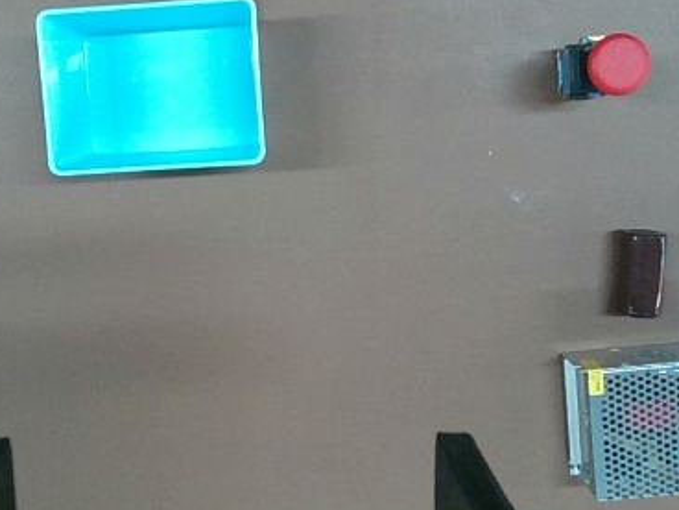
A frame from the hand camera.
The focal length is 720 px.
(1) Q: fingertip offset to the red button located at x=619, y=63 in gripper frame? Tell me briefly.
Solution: The red button located at x=619, y=63 is 227 mm right, 111 mm up and 295 mm forward.
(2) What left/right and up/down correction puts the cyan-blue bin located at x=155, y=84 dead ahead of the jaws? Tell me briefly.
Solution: Shift 79 mm left and 102 mm up.
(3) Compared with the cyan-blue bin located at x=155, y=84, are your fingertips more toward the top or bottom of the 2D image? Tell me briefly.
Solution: The fingertips are nearer the bottom of the 2D image than the cyan-blue bin located at x=155, y=84.
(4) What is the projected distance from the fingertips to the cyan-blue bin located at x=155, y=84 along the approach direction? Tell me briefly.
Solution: About 387 mm, forward only.
